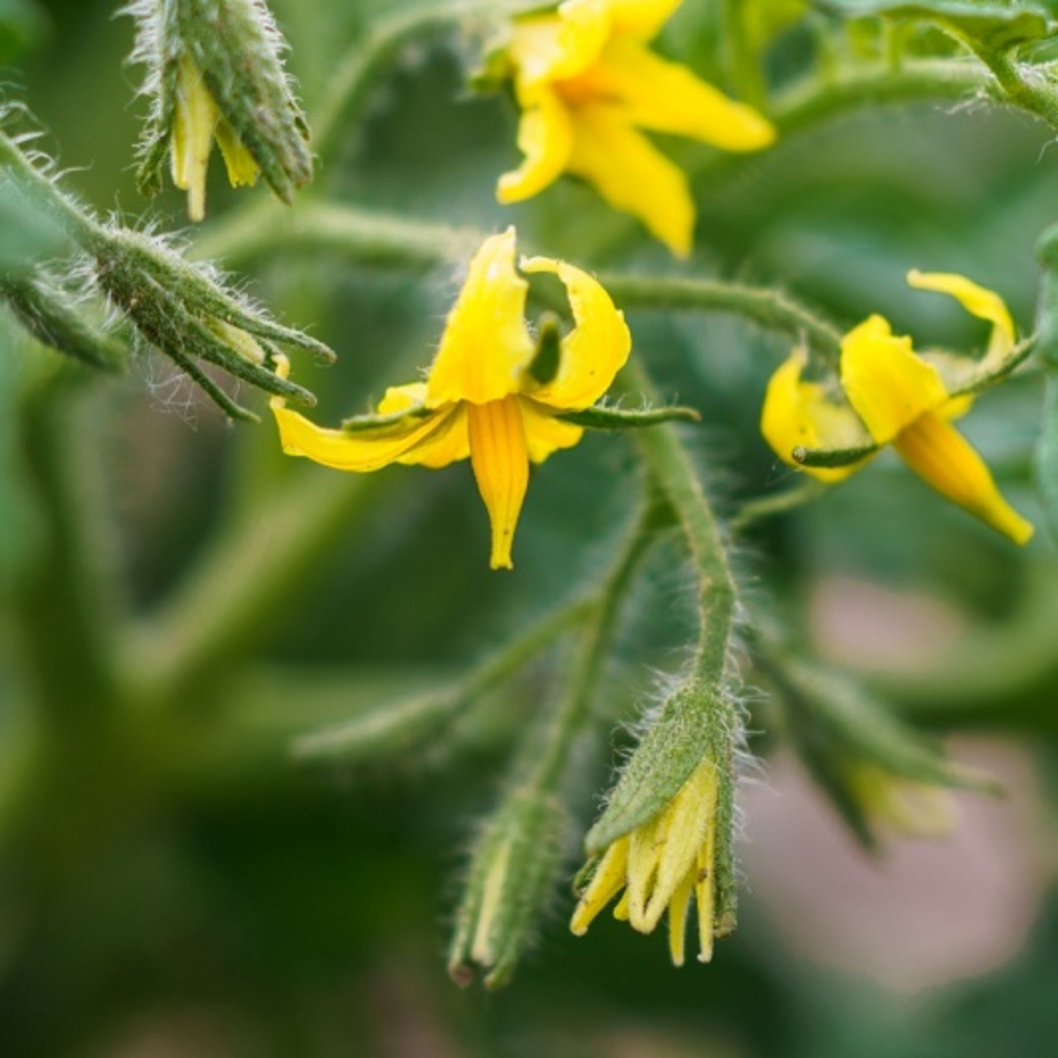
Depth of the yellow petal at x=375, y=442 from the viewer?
Close to 16.1 centimeters.

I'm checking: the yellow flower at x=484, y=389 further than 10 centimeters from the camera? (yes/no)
Yes

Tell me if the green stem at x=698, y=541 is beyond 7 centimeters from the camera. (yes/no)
Yes

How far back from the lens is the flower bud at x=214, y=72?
16.2 centimeters or so.

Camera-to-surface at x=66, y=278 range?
I'd estimate 16.5 centimeters.

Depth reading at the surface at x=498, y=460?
Maybe 16.1 centimeters.

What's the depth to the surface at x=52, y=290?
Looks like 16.2 centimeters.

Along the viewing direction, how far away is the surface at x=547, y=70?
Somewhere near 17.9 centimeters.

